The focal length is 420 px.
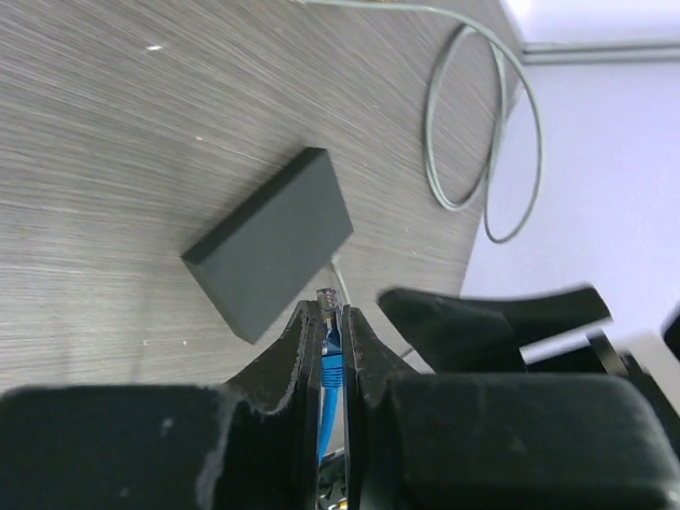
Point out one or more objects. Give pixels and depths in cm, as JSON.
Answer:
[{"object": "plug", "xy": [330, 302], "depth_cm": 14.1}]

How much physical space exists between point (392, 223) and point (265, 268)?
24.2 cm

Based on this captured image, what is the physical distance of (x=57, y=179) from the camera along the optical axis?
24.2cm

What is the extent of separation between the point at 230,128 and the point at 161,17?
8.5cm

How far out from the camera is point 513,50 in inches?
30.08

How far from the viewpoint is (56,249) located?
0.820 feet

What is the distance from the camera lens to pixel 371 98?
0.457 m

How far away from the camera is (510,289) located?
794mm

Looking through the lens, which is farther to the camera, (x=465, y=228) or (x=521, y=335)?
(x=465, y=228)

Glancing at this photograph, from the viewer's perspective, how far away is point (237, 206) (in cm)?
34.8

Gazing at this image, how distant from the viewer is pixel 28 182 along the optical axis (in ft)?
0.759

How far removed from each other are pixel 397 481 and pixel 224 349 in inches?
14.12

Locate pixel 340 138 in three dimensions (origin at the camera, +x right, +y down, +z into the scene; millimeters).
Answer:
(0, -119, 431)

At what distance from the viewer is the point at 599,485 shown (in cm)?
2.9

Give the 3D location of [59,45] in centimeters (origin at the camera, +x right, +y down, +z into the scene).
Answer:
(-15.3, -11.4, 22.8)

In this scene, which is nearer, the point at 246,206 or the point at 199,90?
the point at 199,90

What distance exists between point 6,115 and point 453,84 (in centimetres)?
53.3

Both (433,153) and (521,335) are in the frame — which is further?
(433,153)
